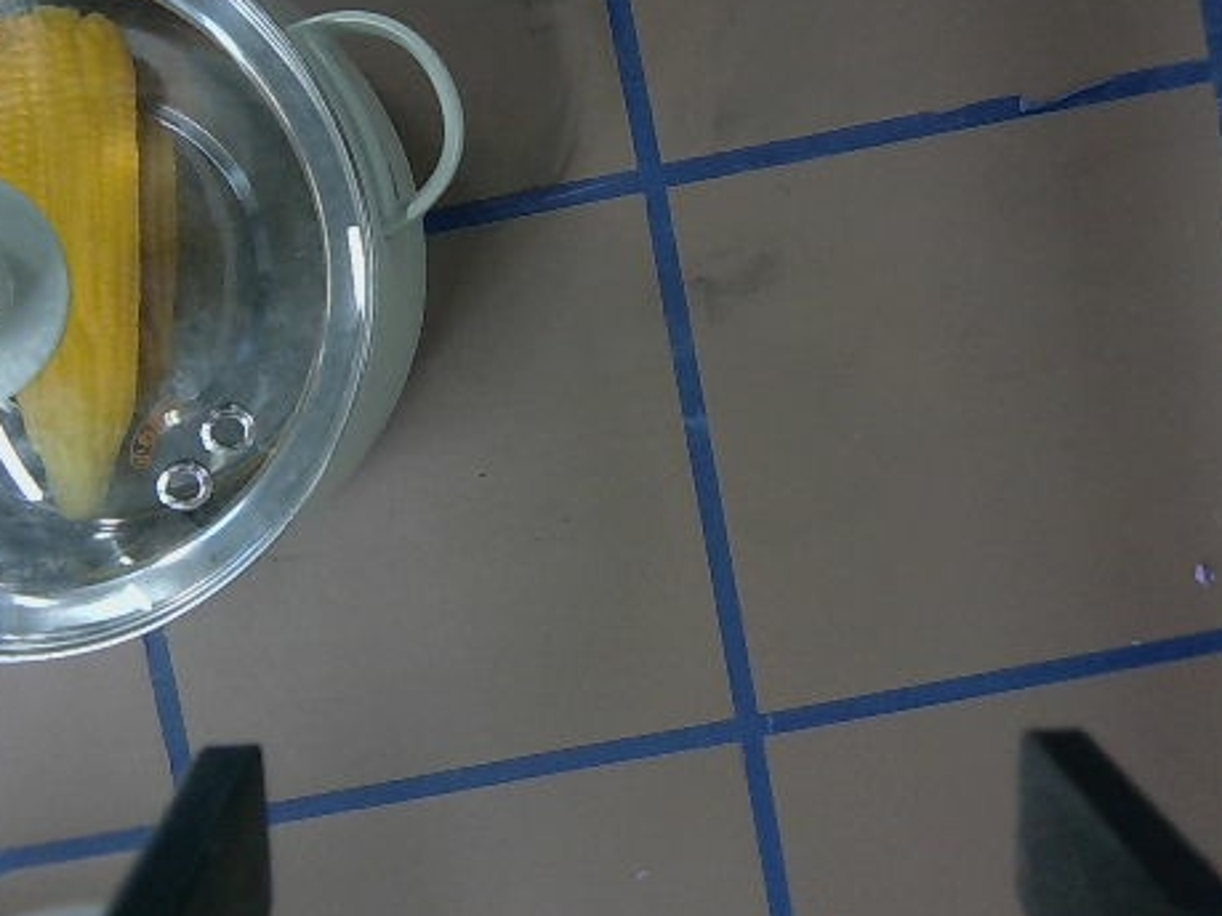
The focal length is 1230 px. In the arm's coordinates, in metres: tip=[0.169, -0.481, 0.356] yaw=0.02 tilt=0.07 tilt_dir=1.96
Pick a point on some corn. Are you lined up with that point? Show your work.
Corn: at (59, 94)
Going straight down, the gripper lands at: (594, 419)
Gap right in the image ~ -0.180 m
Gap up in the image ~ 0.124 m
Image right, in the arm's axes = (cos(yaw), sin(yaw)) = (cos(0.02), sin(0.02)) = (1.000, 0.020)
Image up, in the arm's axes = (-sin(yaw), cos(yaw)) = (-0.020, 1.000)
Move = gap right * image right + gap up * image up = -0.180 * (1.000, 0.020) + 0.124 * (-0.020, 1.000) = (-0.182, 0.120) m
New position = tip + move = (0.169, -0.481) + (-0.182, 0.120) = (-0.013, -0.361) m
Length of the move = sqrt((-0.182)**2 + 0.120**2) = 0.218 m
Lined up (within 0.02 m)? 0.218 >= 0.02, so no
